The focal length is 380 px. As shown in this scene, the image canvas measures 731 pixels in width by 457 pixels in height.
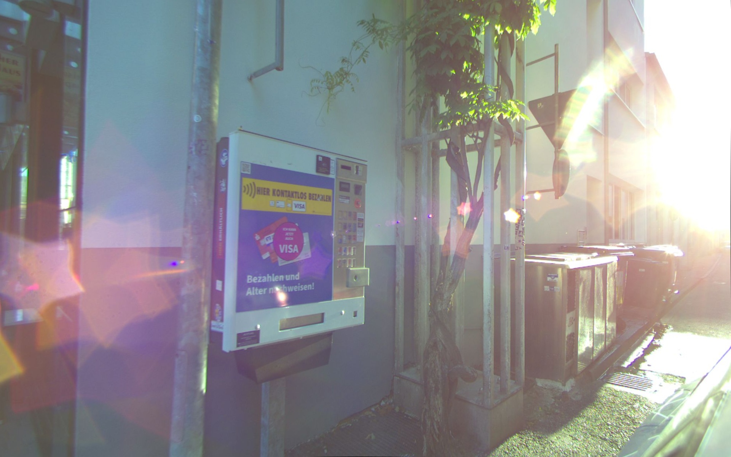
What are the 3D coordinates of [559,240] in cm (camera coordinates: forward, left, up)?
(628, -330, -25)

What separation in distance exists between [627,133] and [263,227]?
11250 mm

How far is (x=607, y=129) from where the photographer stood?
8374mm

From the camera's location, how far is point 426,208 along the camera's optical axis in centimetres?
314

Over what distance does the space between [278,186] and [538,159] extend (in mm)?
4956

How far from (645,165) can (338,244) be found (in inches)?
517

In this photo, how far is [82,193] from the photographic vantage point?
1.79 meters

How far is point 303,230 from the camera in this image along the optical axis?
2108 millimetres

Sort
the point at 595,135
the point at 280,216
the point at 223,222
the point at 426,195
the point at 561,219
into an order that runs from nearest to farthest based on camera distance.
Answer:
the point at 223,222 → the point at 280,216 → the point at 426,195 → the point at 561,219 → the point at 595,135

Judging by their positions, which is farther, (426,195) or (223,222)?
(426,195)

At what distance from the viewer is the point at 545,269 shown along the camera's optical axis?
4.05 meters

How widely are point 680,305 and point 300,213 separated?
1120 centimetres

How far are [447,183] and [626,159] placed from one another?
867 centimetres

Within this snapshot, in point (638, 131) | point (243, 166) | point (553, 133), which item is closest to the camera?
point (243, 166)

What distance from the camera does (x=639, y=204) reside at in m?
12.0

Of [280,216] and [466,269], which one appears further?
[466,269]

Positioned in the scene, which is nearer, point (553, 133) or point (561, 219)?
point (553, 133)

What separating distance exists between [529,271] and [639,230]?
34.0 ft

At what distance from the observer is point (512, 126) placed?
2.92 metres

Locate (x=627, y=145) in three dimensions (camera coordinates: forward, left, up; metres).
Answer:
(9.95, -7.02, 1.99)

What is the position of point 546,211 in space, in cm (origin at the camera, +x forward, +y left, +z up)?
(591, -290, 18)

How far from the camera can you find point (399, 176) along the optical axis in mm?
3398

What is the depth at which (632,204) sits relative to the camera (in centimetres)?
1125
